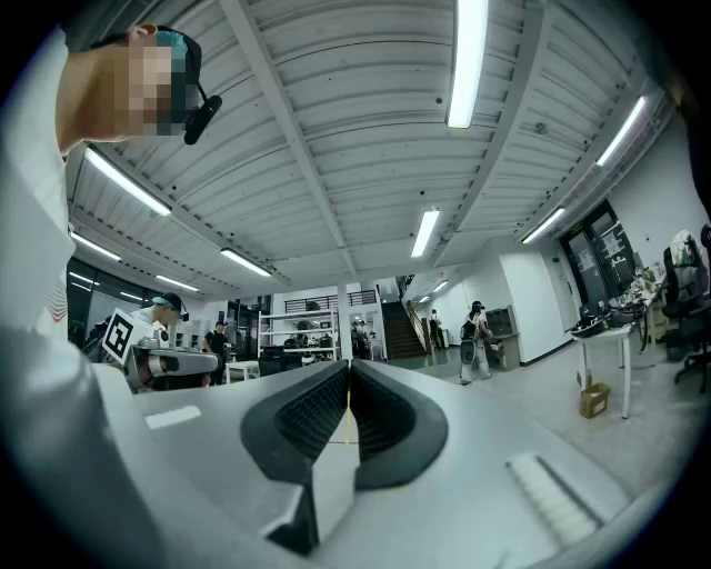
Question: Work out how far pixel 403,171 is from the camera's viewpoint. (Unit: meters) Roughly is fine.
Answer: 1.8

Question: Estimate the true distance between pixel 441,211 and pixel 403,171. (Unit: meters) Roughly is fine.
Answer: 1.2

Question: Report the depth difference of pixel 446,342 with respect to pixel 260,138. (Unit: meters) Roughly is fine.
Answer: 4.4

